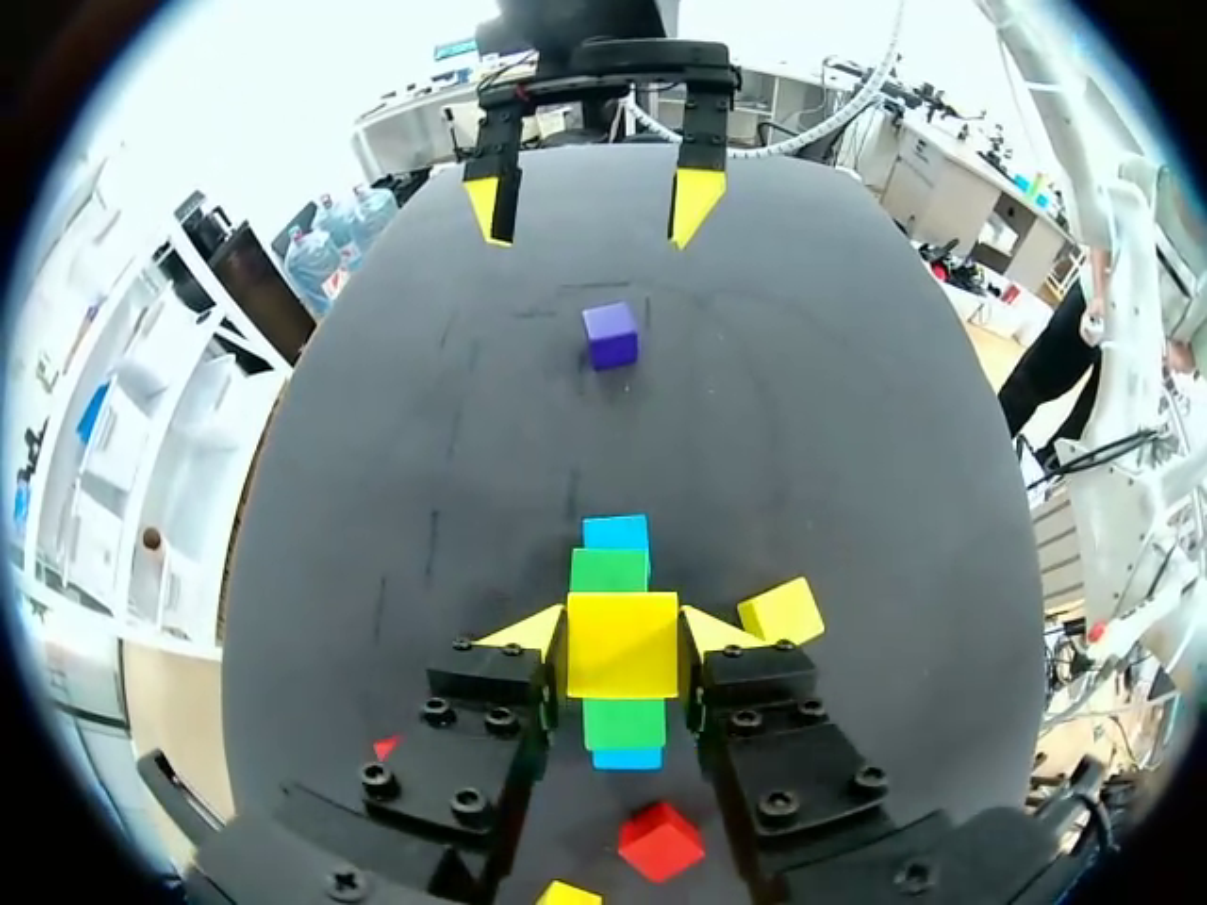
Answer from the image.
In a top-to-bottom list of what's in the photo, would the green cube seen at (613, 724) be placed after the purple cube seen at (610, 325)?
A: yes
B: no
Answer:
A: yes
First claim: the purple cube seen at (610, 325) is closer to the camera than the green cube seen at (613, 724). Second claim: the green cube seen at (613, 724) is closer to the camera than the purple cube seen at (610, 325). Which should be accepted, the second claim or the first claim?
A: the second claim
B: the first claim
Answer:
A: the second claim
